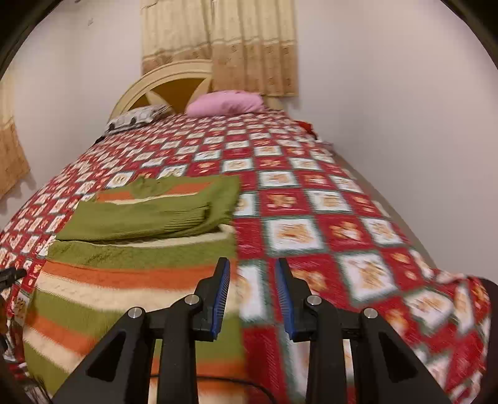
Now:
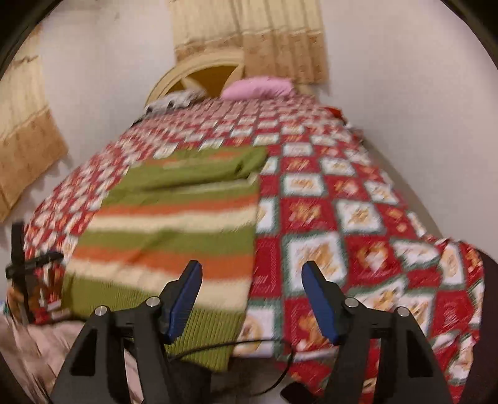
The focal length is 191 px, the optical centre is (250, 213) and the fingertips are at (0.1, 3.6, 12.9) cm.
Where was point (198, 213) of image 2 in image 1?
[158, 287]
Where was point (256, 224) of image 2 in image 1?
[239, 309]
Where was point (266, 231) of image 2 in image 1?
[256, 320]
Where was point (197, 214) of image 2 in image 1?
[157, 289]
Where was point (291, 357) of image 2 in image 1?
out of view
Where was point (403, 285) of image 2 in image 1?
[424, 356]
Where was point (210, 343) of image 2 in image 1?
out of view
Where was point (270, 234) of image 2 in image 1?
[262, 323]
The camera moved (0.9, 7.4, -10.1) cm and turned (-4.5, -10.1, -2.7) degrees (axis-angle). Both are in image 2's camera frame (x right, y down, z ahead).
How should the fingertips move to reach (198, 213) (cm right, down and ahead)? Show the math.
Match in image 1: (158, 287)
Lens distortion: too large to triangulate
Depth by eye ≈ 33.5 cm
Right of the camera ≈ -9.3 cm
Down from the camera ≈ 0.0 cm
From the fingertips = (right, down, depth) − fingertips = (-9.3, 0.0, 33.5) − (0.1, 3.6, 12.9) = (-9.4, -3.6, 20.6) cm
Would closing now pinch that exact spot? no
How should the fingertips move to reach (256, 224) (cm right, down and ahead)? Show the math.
Match in image 1: (239, 309)
Lens distortion: too large to triangulate
Depth by eye ≈ 30.4 cm
Right of the camera = (x − centre x) × depth ÷ focal length = (256 − 250) × 30.4 ÷ 191 = 1.0 cm
Down from the camera = (y − centre y) × depth ÷ focal length = (224 − 213) × 30.4 ÷ 191 = 1.8 cm
From the fingertips = (right, down, depth) − fingertips = (1.0, 1.8, 30.4) − (0.1, 3.6, 12.9) = (0.9, -1.8, 17.5) cm
Would closing now pinch that exact spot? no
